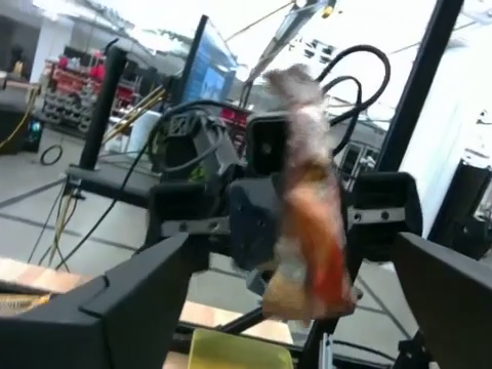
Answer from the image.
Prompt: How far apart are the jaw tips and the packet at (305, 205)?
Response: Roughly 0.5 in.

